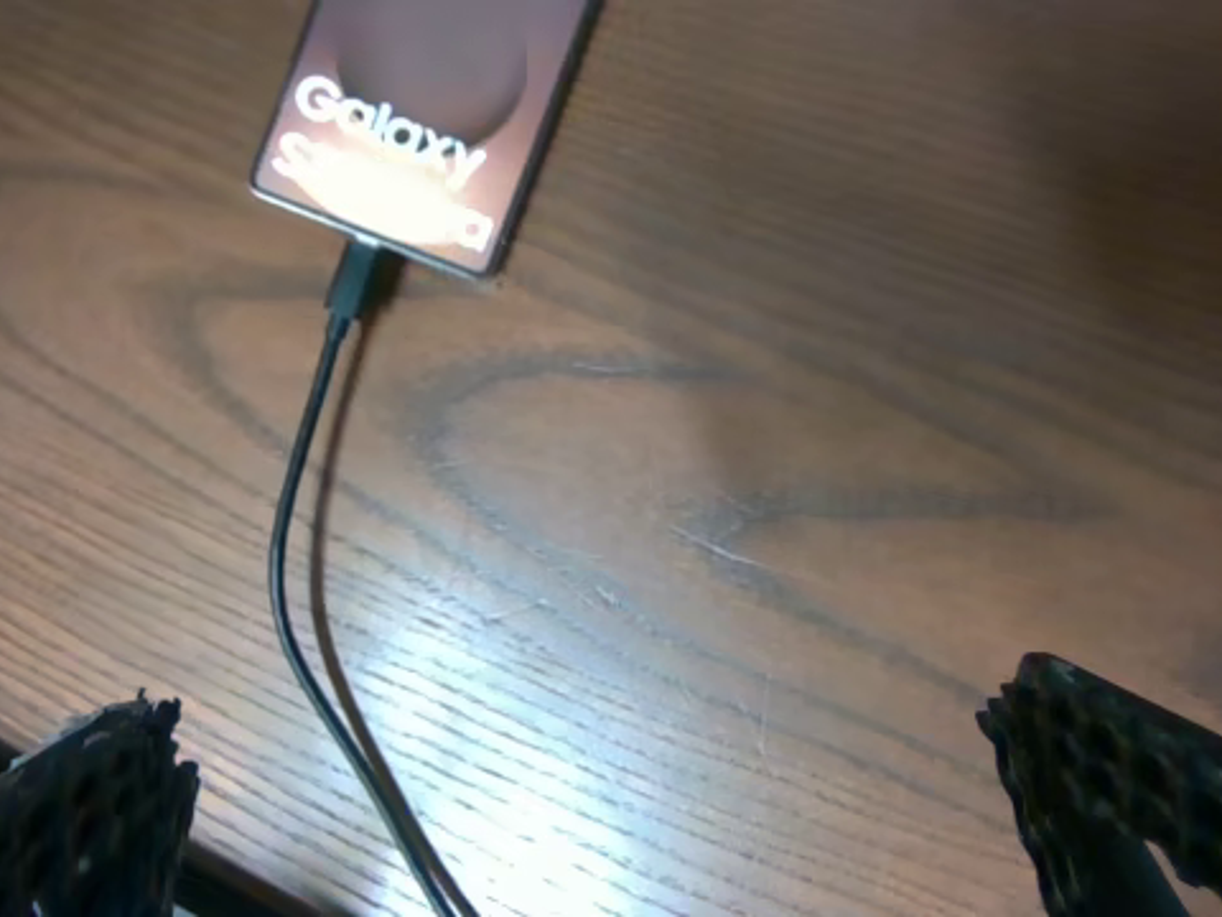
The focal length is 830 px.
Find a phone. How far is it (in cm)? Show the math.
Position in the image: (406, 141)
Endpoints: (295, 53), (547, 145)
Apparent size = sqrt((547 - 295)^2 + (145 - 53)^2) = 268 px
True size ≈ 8.9 cm
Distance from the camera = focal length * true size / apparent size = 830 * 8.9 / 268 = 27.6 cm
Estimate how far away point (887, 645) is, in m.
0.231
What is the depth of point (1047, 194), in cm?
23.0
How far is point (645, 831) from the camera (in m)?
0.241
